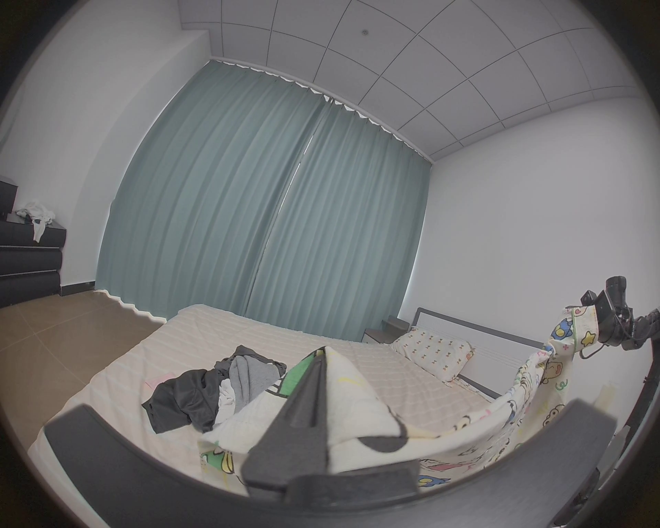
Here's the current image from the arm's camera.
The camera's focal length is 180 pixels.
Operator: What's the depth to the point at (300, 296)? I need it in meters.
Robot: I'd estimate 1.611 meters.
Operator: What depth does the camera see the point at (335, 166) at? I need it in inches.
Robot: It's about 66.6 inches away.
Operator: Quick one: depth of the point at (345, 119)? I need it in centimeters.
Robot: Depth: 172.2 centimeters.
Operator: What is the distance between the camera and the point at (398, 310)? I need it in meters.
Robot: Approximately 2.029 meters.
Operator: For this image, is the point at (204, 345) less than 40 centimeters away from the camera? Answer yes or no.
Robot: No
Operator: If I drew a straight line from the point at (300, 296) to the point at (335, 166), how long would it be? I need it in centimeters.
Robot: I get 133.8 centimeters.
